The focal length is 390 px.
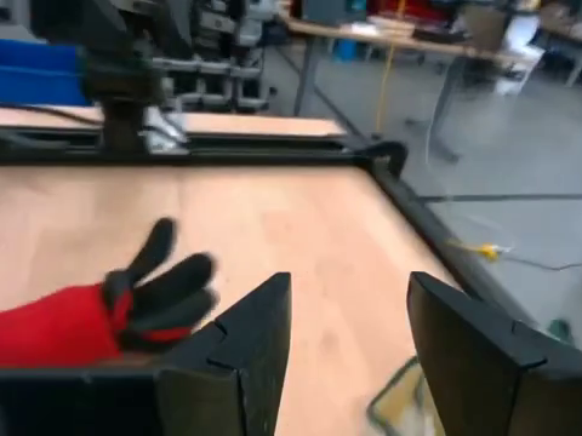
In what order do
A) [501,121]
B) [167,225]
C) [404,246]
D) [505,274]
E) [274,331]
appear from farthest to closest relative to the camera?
[501,121], [505,274], [404,246], [167,225], [274,331]

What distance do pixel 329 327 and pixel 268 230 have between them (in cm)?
14.9

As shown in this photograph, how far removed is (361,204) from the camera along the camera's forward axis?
562 millimetres

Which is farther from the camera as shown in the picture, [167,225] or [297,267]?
[297,267]

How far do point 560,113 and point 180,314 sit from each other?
5225mm

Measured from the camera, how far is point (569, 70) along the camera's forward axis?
4.994 meters

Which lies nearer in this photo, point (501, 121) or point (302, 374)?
point (302, 374)

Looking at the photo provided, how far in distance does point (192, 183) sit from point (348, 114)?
271.9 cm

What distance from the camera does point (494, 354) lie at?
0.063m

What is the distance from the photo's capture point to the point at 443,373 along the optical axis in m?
0.083

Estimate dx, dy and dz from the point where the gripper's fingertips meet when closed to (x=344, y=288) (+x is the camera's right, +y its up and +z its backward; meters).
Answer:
(0.043, -0.057, -0.313)

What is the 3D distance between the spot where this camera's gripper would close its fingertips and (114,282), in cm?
23.1

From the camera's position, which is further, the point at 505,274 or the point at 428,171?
the point at 428,171

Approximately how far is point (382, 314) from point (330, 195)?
214mm

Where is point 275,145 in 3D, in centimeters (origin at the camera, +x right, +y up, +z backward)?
(-2.3, 11.4, -62.7)

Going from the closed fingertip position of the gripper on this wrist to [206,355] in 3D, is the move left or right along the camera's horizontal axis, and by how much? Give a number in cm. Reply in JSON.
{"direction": "left", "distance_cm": 2.9}

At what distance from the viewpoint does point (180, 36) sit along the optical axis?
257mm

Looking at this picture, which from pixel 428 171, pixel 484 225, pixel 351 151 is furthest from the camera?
pixel 428 171

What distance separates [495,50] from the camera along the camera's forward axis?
230.0 cm

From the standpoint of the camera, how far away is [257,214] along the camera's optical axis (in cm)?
49.7

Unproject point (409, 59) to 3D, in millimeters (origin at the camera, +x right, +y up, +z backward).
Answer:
(1496, 1997, -4899)

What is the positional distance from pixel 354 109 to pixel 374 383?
3071 mm

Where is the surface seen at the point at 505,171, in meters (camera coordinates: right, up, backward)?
(1.544, 0.337, -2.760)

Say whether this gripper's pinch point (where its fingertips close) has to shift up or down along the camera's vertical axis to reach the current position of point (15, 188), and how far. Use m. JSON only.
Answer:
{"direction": "up", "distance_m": 0.053}

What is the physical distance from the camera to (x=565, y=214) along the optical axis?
240.3 centimetres

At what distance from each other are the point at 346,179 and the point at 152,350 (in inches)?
15.65

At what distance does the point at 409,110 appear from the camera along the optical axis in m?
3.401
